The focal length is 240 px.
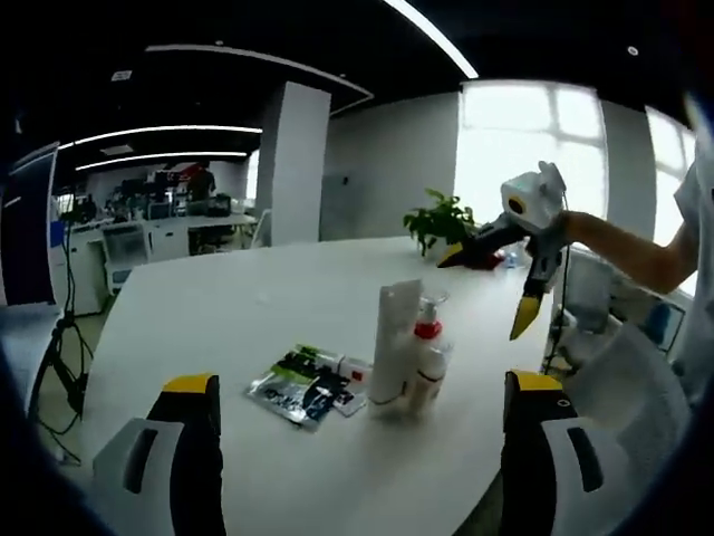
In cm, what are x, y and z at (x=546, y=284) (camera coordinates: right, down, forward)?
(19.7, 1.7, 19.7)

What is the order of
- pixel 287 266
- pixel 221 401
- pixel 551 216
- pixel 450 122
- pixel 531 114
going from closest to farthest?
pixel 551 216 < pixel 221 401 < pixel 287 266 < pixel 531 114 < pixel 450 122

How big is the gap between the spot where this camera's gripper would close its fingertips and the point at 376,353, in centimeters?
12.0

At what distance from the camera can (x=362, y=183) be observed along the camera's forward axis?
332.7 cm

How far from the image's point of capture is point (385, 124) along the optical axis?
291.0 centimetres

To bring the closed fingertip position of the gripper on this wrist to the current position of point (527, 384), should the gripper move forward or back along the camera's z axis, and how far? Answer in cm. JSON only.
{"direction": "back", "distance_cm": 4.8}

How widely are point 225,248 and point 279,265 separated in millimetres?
2440

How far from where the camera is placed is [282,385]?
11.64 inches

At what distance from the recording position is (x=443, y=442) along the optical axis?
0.725 ft

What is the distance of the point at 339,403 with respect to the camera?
28.1cm

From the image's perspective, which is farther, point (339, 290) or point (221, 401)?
point (339, 290)

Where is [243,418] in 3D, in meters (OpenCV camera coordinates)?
(-0.150, 0.191, 0.229)

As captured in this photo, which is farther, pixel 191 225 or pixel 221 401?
pixel 191 225

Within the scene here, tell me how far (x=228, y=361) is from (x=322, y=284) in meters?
0.418

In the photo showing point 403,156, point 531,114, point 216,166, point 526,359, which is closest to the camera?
point 526,359

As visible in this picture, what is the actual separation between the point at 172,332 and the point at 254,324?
0.190 m

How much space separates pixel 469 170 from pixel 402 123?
3.833ft

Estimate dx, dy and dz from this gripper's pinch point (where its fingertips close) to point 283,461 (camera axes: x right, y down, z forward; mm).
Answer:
(-82, 160, 59)

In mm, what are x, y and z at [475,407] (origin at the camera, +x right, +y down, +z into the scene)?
(167, 204, 275)

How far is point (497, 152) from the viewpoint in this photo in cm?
200.2

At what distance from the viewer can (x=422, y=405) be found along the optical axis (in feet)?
0.832

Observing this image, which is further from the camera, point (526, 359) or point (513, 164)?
point (513, 164)

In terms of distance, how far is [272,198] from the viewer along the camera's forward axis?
265.4 cm

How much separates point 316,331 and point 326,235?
11.937 feet

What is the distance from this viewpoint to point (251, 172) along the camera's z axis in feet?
16.131

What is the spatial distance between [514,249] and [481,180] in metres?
1.206

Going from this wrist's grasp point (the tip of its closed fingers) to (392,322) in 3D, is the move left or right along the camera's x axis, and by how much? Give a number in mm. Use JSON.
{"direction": "right", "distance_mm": 32}
